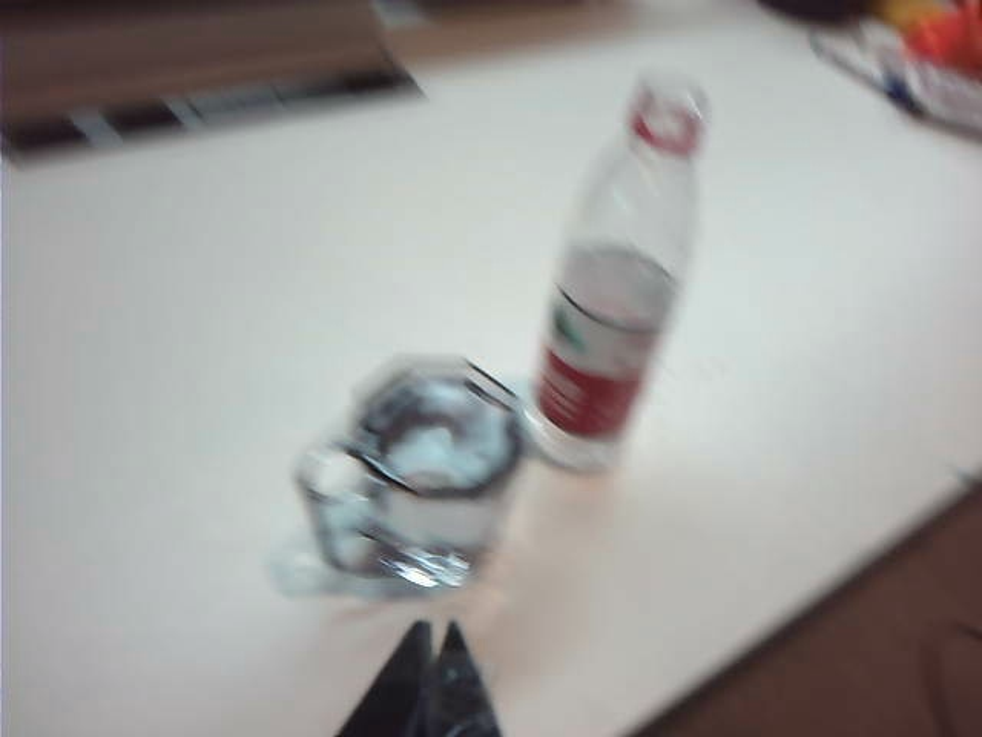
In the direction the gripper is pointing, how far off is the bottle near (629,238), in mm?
258 millimetres from the fingertips.
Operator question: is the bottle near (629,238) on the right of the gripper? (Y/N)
Y
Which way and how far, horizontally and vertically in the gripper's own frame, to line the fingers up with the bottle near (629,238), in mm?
Shift 67 millimetres to the right and 27 millimetres down.
